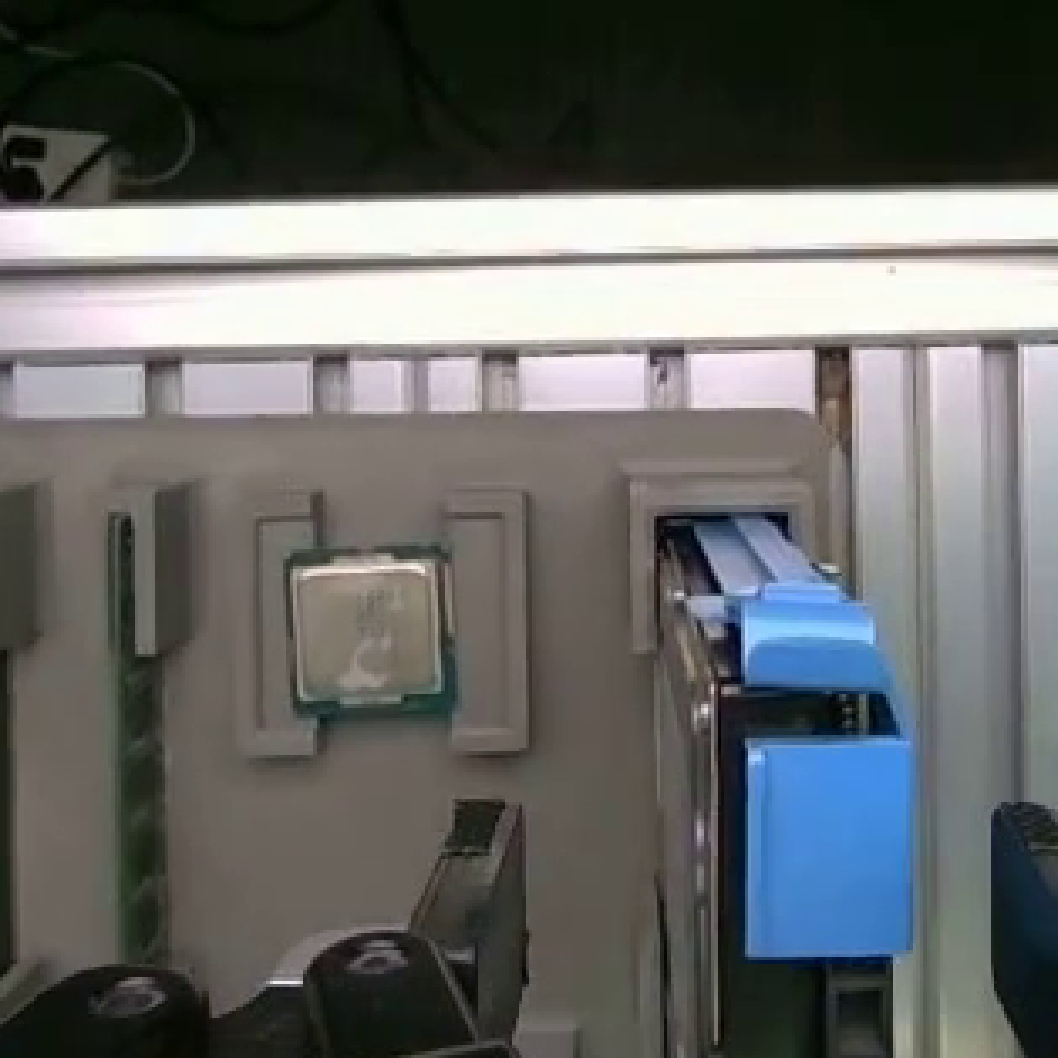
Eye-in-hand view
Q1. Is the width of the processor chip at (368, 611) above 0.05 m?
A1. no

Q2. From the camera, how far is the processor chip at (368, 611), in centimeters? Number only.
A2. 29.5

